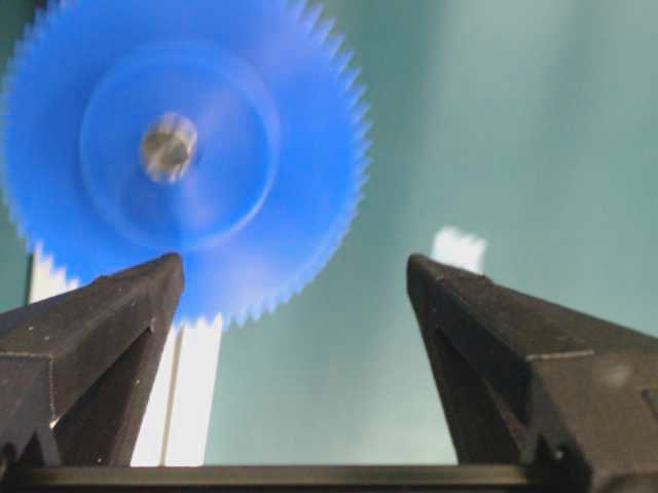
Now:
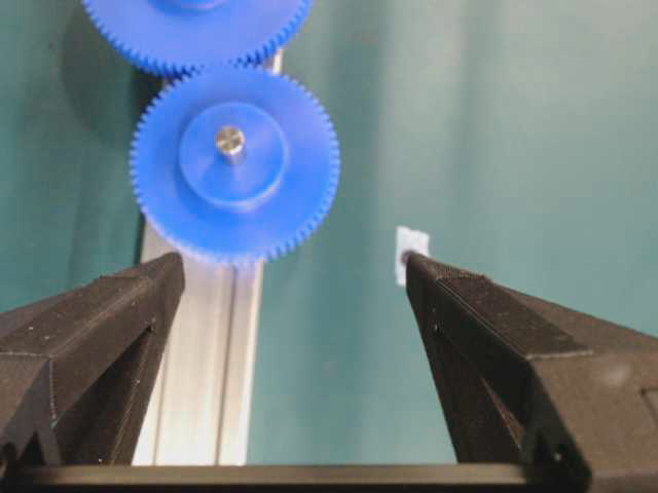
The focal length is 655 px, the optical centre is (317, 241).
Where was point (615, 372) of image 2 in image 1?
on the gripper
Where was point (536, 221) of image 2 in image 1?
[640, 235]
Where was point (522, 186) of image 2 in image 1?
[630, 177]
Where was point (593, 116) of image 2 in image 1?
out of view
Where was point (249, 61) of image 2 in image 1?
out of view
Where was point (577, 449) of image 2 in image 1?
on the gripper
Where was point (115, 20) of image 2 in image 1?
out of view
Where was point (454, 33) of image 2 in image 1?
out of view
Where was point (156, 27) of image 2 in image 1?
out of view
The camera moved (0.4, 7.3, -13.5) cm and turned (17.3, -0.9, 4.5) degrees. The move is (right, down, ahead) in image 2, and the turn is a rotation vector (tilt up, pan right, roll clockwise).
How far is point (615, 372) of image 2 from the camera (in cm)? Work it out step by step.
Match in image 1: it moves with the camera, so can't triangulate
Depth by eye: about 9.3 cm
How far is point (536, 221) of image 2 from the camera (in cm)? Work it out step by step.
Match in image 1: (640, 235)
Lens distortion: small
Without the rotation = (640, 235) rotated by (-17.3, 0.9, -4.5) degrees = (672, 411)
Shift in y = 411 - 221 = 190 px
Pixels from centre = 411 - 241 = 170 px
Depth = (focal length * move down - pixels from centre * move ahead) / shift = (655 * 7.3 - 170 * (-13.5)) / 190 = (4781.5 - (-2295)) / 190 = 7076.5 / 190 = 37.2 cm
